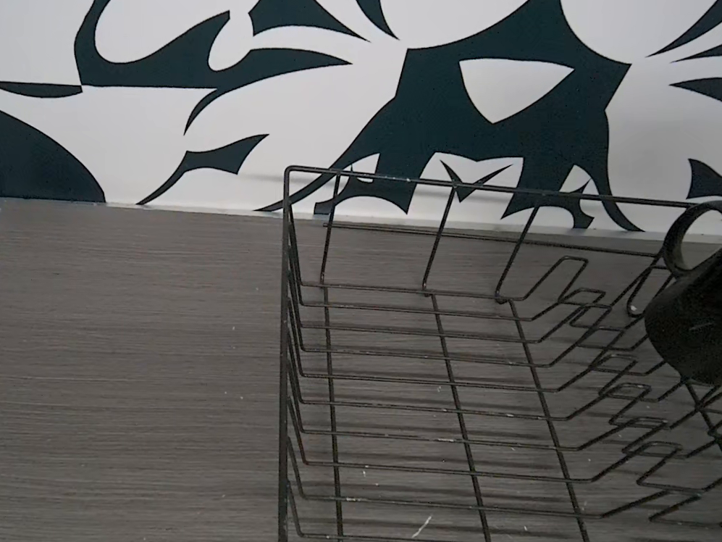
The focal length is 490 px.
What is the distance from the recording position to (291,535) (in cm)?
34.2

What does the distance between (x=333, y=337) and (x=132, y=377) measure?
0.195 m

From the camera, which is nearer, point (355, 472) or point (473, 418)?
point (355, 472)

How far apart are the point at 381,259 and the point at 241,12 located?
0.277 meters

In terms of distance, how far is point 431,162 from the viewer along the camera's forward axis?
1.961ft

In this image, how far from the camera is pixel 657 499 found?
0.455 meters

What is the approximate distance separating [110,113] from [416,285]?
36.7cm

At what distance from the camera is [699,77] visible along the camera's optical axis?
61.0 cm

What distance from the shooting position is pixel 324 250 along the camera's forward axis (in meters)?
0.523

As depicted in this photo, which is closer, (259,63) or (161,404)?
(161,404)

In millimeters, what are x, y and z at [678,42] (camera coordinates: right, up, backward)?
(300, 205, -577)

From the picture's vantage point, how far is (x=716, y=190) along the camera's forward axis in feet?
2.380

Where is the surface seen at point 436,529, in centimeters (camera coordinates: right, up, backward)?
(5.6, -18.7, -38.0)

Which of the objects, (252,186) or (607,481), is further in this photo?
(252,186)

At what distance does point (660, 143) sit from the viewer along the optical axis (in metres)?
0.656

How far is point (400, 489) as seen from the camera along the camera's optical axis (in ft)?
1.287

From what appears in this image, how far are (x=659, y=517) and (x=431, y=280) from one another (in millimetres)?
275

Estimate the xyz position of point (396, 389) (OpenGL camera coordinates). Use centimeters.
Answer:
(3.0, -10.3, -45.7)

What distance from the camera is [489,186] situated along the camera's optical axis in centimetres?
56.7

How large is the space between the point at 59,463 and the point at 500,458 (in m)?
0.363

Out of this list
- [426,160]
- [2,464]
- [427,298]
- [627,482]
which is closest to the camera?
[2,464]

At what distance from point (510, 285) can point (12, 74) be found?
22.04 inches

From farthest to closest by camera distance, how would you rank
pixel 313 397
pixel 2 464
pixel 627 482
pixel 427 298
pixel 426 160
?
pixel 426 160, pixel 427 298, pixel 627 482, pixel 313 397, pixel 2 464
